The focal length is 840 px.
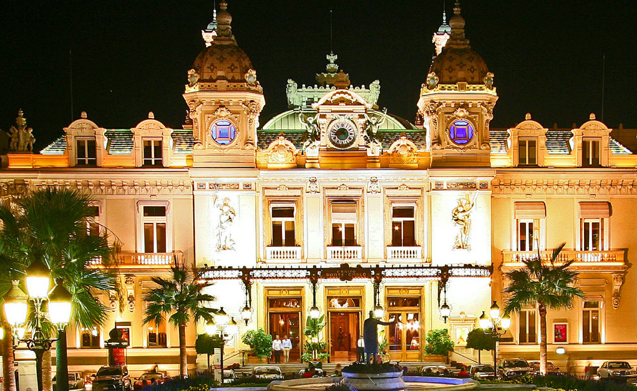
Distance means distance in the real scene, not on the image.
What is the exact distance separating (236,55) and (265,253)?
11067mm

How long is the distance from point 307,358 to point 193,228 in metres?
9.82

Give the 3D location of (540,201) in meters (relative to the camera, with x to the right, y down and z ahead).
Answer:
(12.66, 0.34, 47.85)

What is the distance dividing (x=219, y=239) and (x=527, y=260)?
1653 cm

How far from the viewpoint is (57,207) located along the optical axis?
25.6 m

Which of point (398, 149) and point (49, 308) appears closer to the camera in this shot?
point (49, 308)

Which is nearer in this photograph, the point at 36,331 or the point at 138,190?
the point at 36,331

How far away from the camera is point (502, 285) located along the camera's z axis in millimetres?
47331

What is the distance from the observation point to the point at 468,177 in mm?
46166

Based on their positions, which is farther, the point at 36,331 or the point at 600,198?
the point at 600,198

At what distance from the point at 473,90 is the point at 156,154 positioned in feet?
59.5

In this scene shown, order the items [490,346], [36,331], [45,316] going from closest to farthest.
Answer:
[36,331] < [45,316] < [490,346]

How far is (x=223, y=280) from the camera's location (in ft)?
150

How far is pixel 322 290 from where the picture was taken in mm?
46610

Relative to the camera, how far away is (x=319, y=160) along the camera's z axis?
47101mm

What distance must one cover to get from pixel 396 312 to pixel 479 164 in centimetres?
941

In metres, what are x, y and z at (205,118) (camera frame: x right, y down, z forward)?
(-6.19, -4.23, 46.32)

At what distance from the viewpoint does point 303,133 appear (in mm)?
49418

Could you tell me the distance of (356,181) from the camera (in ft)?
154

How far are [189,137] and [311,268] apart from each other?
11.1 m

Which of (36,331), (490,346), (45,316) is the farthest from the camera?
(490,346)

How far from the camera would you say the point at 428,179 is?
46.9 meters

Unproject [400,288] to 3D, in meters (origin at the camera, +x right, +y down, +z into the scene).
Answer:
(4.59, 5.20, 46.85)
